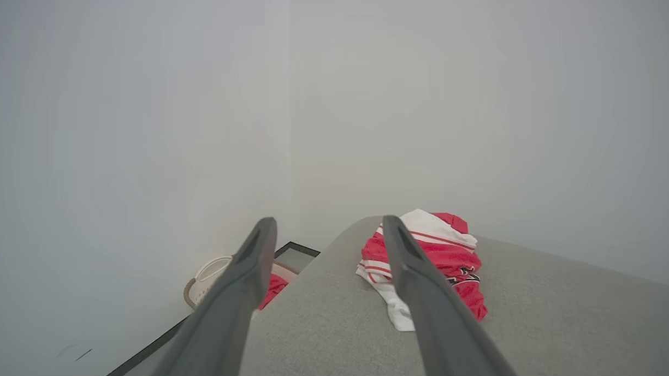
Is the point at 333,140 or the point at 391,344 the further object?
the point at 333,140

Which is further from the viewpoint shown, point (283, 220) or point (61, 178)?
point (283, 220)

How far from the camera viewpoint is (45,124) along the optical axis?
1.338 ft

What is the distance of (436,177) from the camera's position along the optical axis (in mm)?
746

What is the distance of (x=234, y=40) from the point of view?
0.68 metres

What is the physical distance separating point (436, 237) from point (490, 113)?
0.42 meters

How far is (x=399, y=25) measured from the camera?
684 millimetres

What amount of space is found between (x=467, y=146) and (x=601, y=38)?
0.32m

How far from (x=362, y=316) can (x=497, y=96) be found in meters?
0.59

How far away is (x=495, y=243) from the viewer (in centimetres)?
51.3

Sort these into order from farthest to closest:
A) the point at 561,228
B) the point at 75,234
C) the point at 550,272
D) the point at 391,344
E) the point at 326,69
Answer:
the point at 326,69, the point at 561,228, the point at 75,234, the point at 550,272, the point at 391,344

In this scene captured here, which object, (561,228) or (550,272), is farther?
(561,228)

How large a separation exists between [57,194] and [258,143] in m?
0.48

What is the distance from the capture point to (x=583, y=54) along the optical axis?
0.53 meters

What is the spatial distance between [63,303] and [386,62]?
0.89 meters

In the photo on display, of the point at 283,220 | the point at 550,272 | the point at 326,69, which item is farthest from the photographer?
the point at 283,220

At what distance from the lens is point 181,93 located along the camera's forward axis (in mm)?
592

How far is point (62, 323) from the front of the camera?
18.56 inches

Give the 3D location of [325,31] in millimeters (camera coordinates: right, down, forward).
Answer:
(-26, -450, 780)

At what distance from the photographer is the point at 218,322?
2.45 inches

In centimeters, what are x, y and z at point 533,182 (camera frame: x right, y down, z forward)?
(48.0, -1.3, 63.6)

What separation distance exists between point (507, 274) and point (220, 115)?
70.7cm

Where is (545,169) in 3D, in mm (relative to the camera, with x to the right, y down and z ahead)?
(495, -43, 617)
